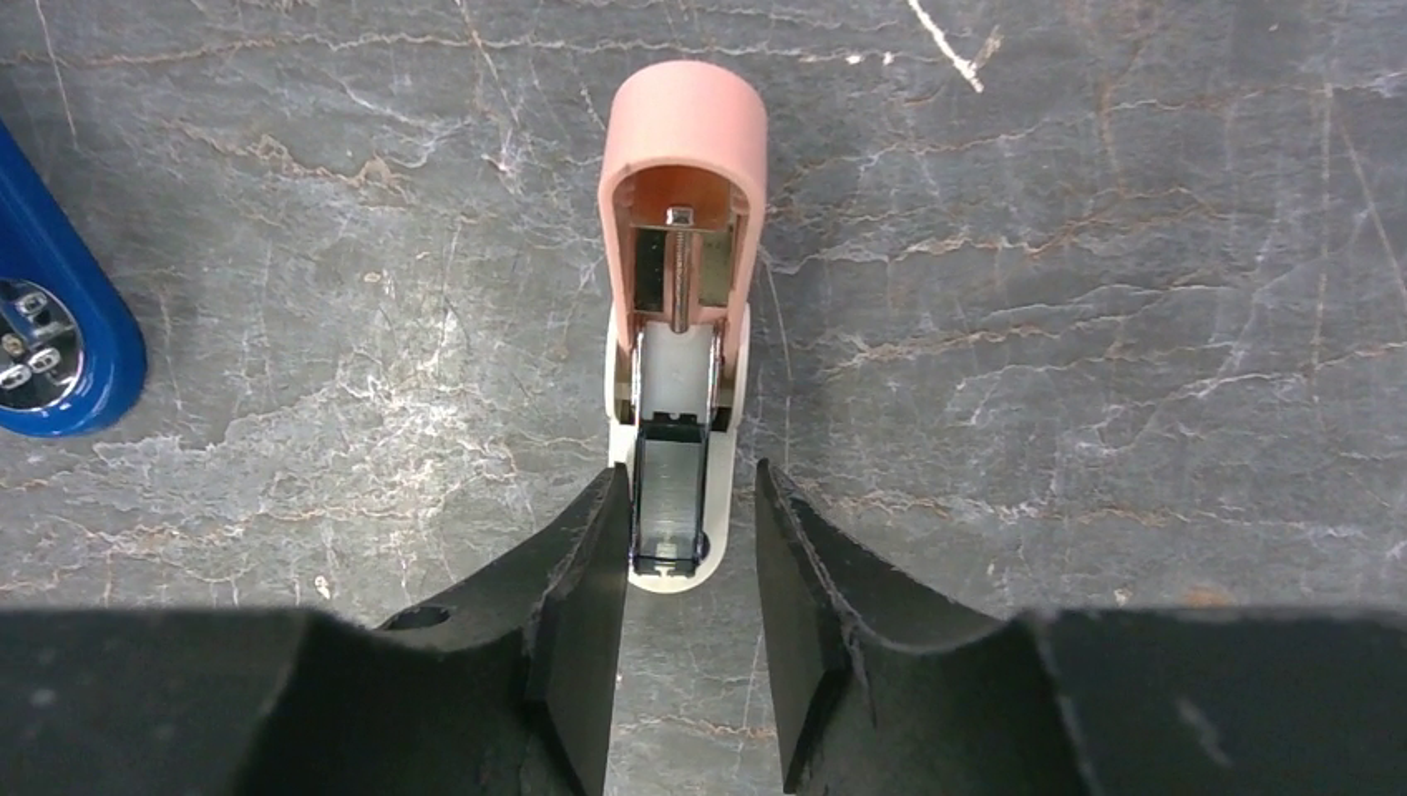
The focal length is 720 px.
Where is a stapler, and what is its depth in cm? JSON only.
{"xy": [681, 194], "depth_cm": 10.6}
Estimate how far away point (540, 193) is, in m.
0.155
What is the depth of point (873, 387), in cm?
16.2
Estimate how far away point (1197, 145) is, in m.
0.154
